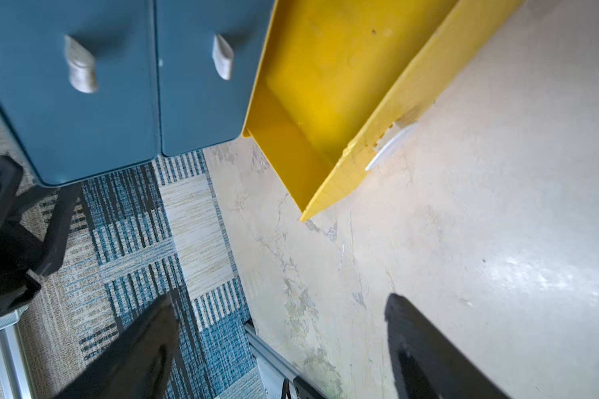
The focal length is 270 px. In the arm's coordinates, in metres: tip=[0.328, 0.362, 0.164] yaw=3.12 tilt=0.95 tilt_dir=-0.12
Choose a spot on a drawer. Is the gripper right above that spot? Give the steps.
Drawer: pixel (393, 4)
Spot straight below the gripper: (472, 188)
Gap right in the picture ≈ -0.072 m
Gap up in the picture ≈ 0.106 m
Picture right, in the arm's axes = (cos(yaw), sin(yaw)) = (cos(3.12), sin(3.12)) = (-1.000, 0.022)
Picture up, in the arm's axes = (-sin(yaw), cos(yaw)) = (-0.022, -1.000)
Move = gap right · picture right + gap up · picture up = -0.072 · (-1.000, 0.022) + 0.106 · (-0.022, -1.000) = (0.070, -0.108) m
Target = tip + move = (0.328, 0.362) + (0.070, -0.108) = (0.398, 0.254) m
Distance to move = √(0.070² + (-0.108)²) = 0.129 m
Lined up (within 0.02 m)? 0.129 ≥ 0.02, so no
